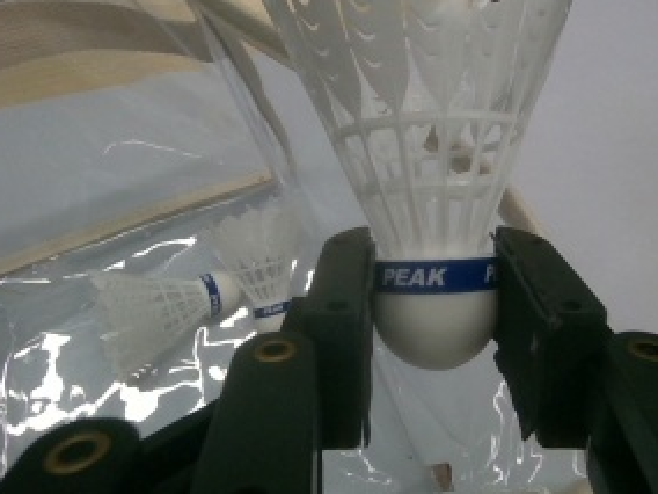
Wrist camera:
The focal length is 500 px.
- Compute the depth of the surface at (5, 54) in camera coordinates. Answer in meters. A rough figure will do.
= 0.22
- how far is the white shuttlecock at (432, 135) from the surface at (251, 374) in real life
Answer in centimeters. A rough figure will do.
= 5
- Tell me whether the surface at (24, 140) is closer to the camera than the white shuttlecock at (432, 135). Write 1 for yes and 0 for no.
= 0
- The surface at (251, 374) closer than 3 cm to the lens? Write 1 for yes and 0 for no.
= 0
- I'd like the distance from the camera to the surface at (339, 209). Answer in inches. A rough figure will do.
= 14
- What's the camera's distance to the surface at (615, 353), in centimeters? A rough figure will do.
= 7
